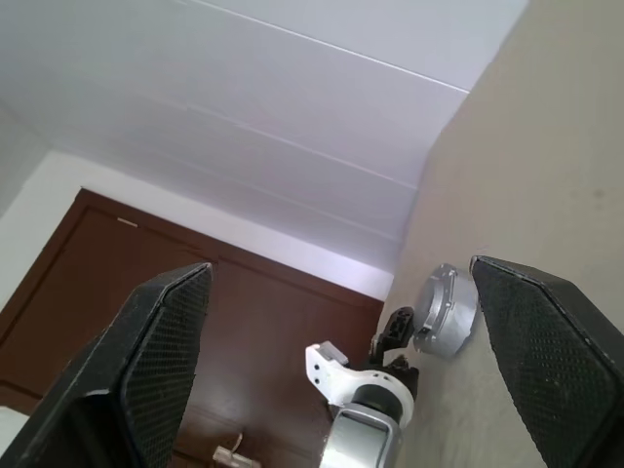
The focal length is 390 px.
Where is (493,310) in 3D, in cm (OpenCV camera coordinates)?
(4.5, 1.8, 9.2)

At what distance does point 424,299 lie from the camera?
0.42m

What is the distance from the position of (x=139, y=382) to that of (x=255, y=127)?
0.98 m

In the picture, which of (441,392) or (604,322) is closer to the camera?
(604,322)

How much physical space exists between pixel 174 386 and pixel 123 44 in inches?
40.26

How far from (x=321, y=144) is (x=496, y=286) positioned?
2.978ft

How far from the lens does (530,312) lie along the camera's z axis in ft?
0.25

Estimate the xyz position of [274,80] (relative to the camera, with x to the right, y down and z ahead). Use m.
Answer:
(-0.072, -0.338, 0.840)

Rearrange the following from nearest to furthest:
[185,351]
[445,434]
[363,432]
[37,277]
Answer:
[185,351]
[363,432]
[445,434]
[37,277]

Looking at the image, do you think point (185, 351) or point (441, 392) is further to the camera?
point (441, 392)

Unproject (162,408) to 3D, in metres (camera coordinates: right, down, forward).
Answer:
(-0.027, 0.032, 0.070)

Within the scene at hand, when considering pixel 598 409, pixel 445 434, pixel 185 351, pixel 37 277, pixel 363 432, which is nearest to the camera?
pixel 598 409

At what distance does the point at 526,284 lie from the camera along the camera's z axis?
0.256 ft

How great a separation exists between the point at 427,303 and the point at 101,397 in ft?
1.26

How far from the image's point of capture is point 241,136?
3.399 ft

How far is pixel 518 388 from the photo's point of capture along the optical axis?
3.18 inches

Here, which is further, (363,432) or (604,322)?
(363,432)

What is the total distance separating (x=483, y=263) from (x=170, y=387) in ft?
0.26

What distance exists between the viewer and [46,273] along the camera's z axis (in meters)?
1.39

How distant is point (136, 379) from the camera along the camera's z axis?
2.43 inches

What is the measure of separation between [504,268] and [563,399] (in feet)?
0.10

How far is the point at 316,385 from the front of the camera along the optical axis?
38.6 centimetres

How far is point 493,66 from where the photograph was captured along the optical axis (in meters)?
0.64
